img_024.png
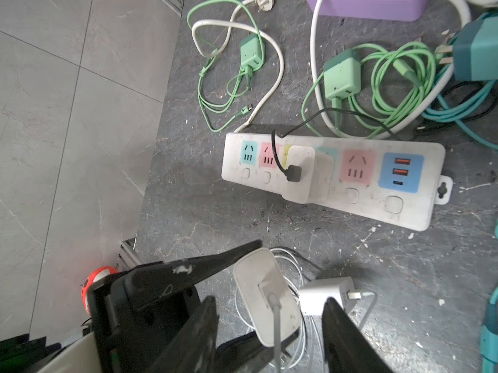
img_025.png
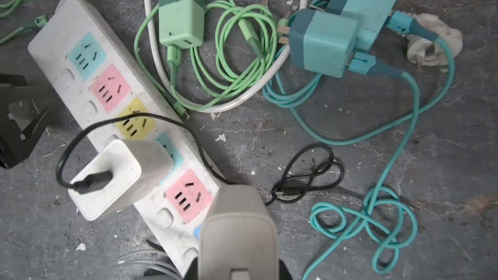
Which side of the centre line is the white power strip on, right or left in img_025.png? Left
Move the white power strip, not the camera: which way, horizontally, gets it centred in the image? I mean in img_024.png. Left
